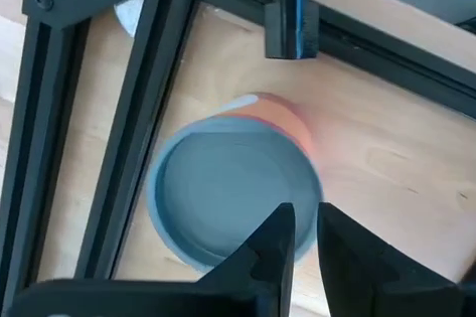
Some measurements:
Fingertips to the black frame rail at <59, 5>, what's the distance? 0.153 metres
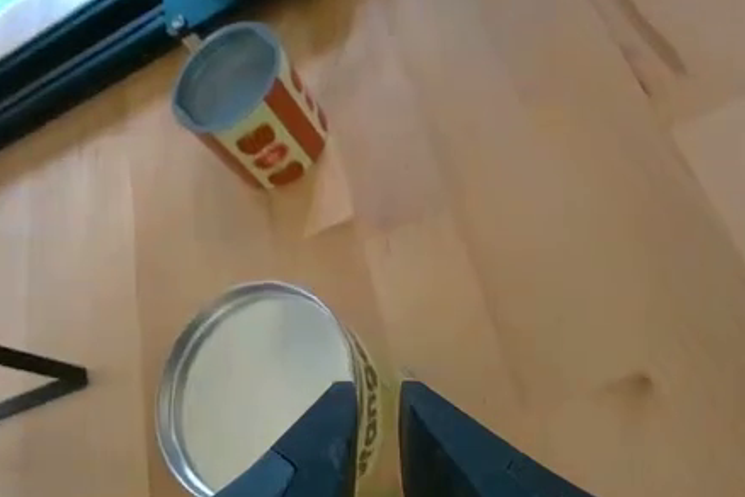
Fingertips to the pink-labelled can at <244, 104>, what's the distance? 0.206 metres
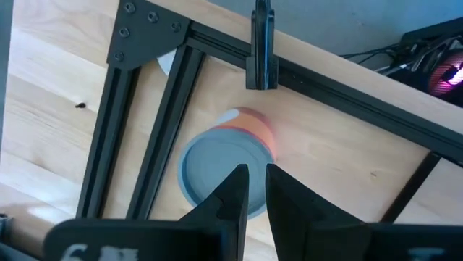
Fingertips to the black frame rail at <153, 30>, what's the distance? 0.146 metres
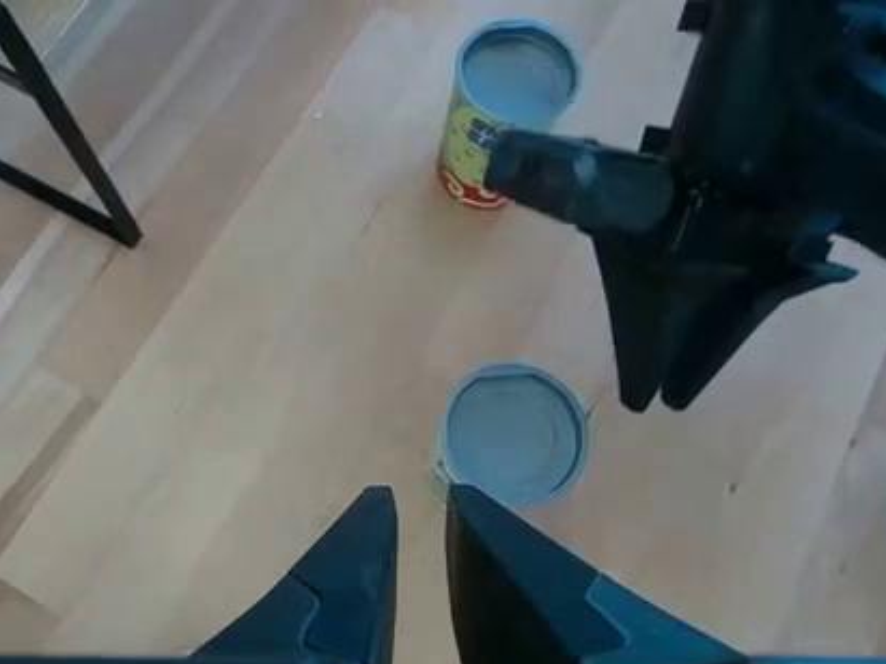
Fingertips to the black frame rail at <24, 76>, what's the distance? 0.258 metres
